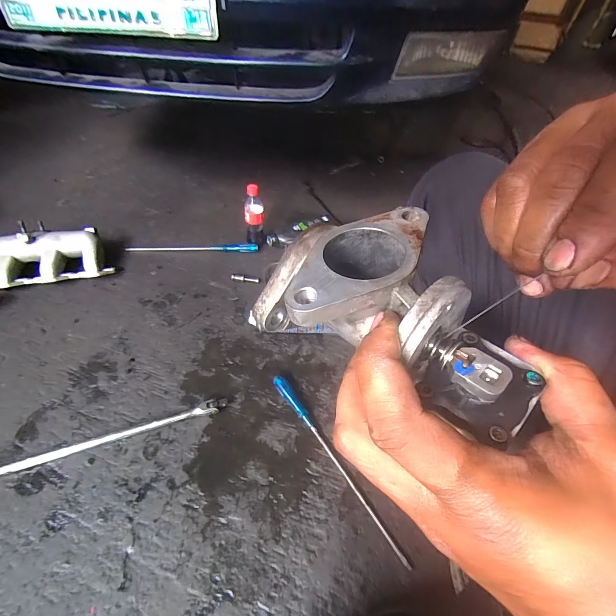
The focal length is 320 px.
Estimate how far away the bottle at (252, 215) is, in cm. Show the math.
Edges: (254, 183), (254, 244)
Physical size across the view ≈ 18.1 cm
Size in the image = 244 − 183 = 61 px
Depth = focal length × physical size / size in the image = 320 × 18.1 / 61 = 95.0 cm
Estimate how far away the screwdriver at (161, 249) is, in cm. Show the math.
Edges: (125, 248), (259, 248)
Physical size across the view ≈ 40.9 cm
Size in the image = 259 − 125 = 134 px
Depth = focal length × physical size / size in the image = 320 × 40.9 / 134 = 97.7 cm
